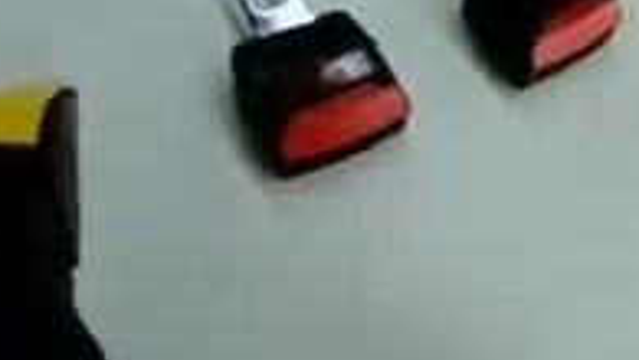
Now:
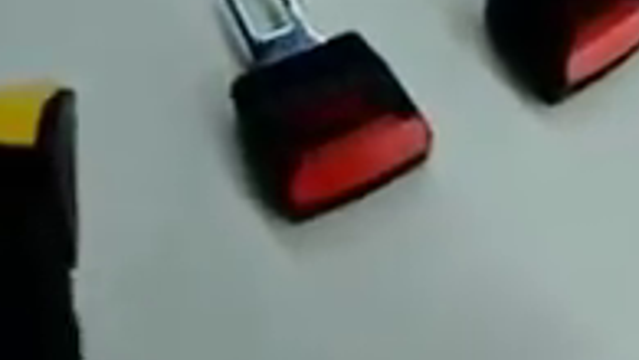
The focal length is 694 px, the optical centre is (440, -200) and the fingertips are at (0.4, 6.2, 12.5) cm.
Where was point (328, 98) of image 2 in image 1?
[317, 67]
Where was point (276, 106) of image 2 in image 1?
[271, 72]
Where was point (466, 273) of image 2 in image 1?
[438, 235]
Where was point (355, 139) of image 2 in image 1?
[341, 103]
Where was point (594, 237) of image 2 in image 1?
[557, 210]
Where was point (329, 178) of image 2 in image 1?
[316, 138]
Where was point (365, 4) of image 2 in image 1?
out of view
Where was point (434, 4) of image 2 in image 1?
out of view
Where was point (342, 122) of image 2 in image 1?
[329, 88]
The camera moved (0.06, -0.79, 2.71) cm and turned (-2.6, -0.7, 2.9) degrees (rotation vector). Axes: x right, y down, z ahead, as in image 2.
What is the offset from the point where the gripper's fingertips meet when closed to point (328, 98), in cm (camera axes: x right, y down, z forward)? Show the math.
Match in image 1: (317, 67)
Lens distortion: noticeable, but triangulation still works here
With the camera's turn undone = (317, 67) rotated by (2.6, 0.7, -2.9) degrees = (340, 36)
Disparity in y = 36 - 98 = -62 px
Pixels from centre = 36 - (-200) = 236 px
Depth = (focal length × move down - pixels from centre × move ahead) / disparity = (694 × (-0.79) - 236 × 2.71) / (-62) = (-548.26 - 639.56) / (-62) = -1187.82 / (-62) = 19.2 cm
Right of the camera ≈ -3.4 cm
Down from the camera ≈ 9.0 cm
Offset = (right, down, depth) - fingertips = (-3.4, 9.0, 19.2) - (0.4, 6.2, 12.5) = (-3.8, 2.8, 6.7) cm
If I closed now, would that point be between the fingertips? no
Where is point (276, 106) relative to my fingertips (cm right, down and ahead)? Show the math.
Match in image 1: (271, 72)
Lens distortion: noticeable, but triangulation still works here
With the camera's turn undone = (271, 72) rotated by (2.6, 0.7, -2.9) degrees = (296, 43)
Disparity in y = 43 - 106 = -63 px
Pixels from centre = 43 - (-200) = 243 px
Depth = (focal length × move down - pixels from centre × move ahead) / disparity = (694 × (-0.79) - 243 × 2.71) / (-63) = (-548.26 - 658.53) / (-63) = -1206.79 / (-63) = 19.2 cm
Right of the camera ≈ -5.0 cm
Down from the camera ≈ 9.3 cm
Offset = (right, down, depth) - fingertips = (-5.0, 9.3, 19.2) - (0.4, 6.2, 12.5) = (-5.4, 3.1, 6.7) cm
If I closed now, would that point be between the fingertips? no
